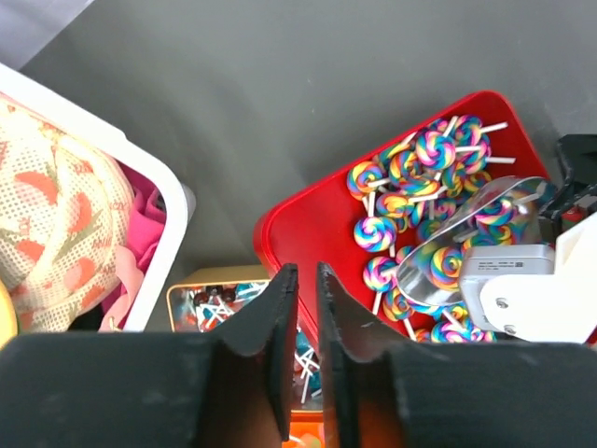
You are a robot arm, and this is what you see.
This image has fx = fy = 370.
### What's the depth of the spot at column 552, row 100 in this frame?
~10.7 inches

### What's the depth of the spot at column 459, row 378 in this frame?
~1.2 inches

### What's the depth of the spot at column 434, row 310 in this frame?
~10.1 inches

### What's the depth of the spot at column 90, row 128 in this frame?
~8.9 inches

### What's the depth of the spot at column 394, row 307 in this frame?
~10.6 inches

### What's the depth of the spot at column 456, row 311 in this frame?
~10.0 inches

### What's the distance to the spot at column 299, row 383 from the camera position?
~12.9 inches

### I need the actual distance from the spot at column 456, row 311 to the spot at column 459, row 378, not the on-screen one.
~9.7 inches

